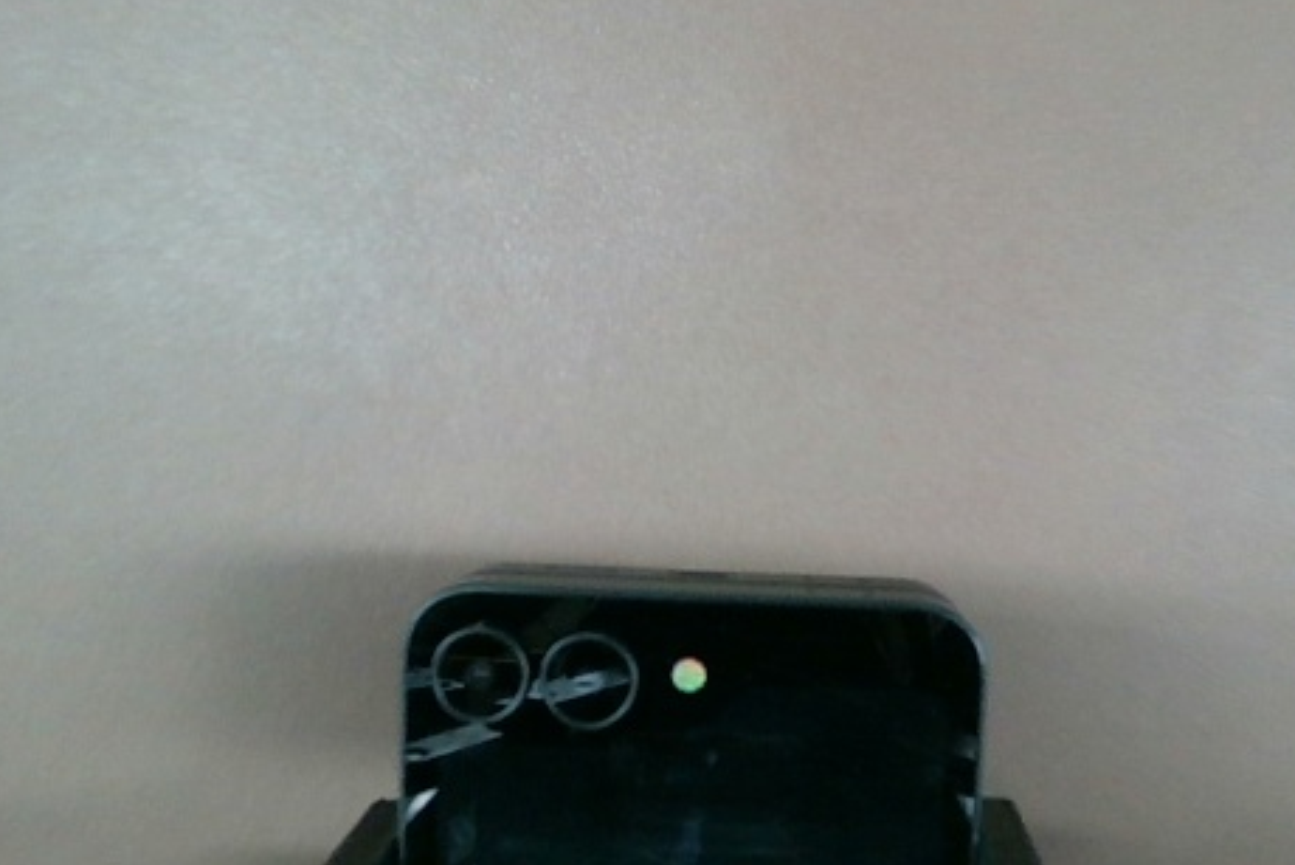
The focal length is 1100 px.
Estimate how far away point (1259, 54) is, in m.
0.20
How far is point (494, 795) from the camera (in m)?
0.13
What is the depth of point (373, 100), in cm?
17.4
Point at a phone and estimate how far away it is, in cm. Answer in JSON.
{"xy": [691, 790], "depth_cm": 13.0}
